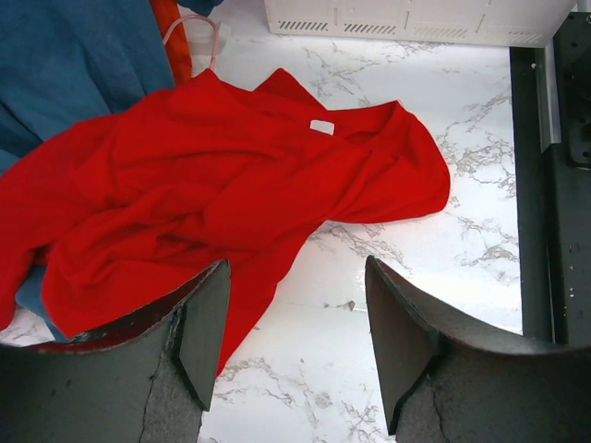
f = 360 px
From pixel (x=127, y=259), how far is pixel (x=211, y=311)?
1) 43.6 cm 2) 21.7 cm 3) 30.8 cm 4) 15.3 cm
2) 21.7 cm
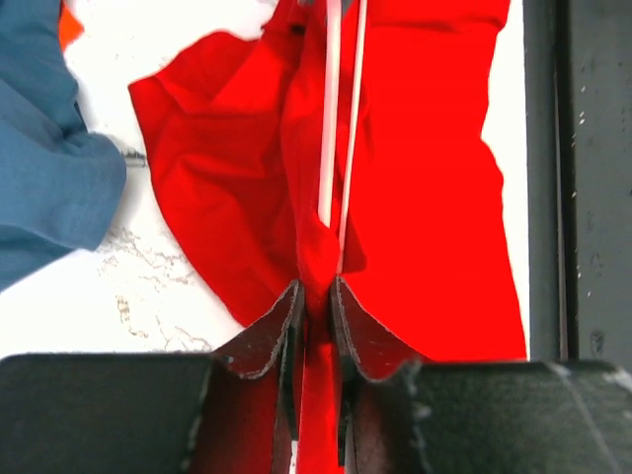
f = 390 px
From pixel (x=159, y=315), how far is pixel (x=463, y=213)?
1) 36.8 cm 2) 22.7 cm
2) 22.7 cm
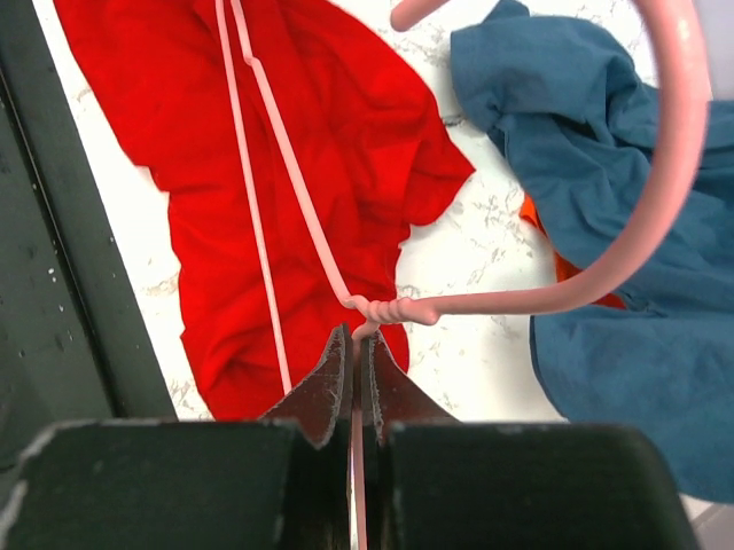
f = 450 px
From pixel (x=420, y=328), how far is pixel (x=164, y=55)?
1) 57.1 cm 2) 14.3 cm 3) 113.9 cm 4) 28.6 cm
4) 28.6 cm
